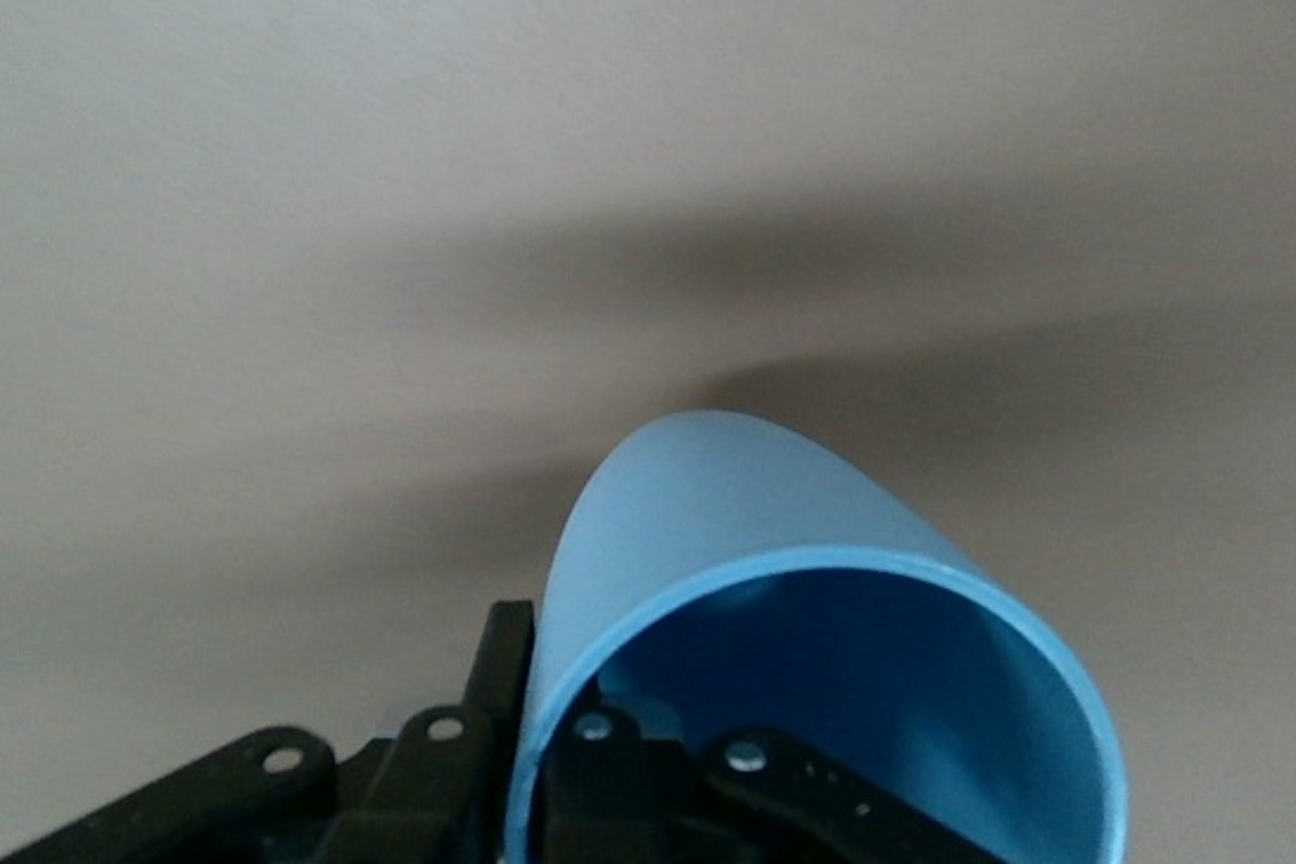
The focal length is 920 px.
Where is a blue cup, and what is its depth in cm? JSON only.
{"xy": [824, 630], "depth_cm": 20.8}
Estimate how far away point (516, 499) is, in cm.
29.1
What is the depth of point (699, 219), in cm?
27.3
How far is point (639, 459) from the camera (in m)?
0.193
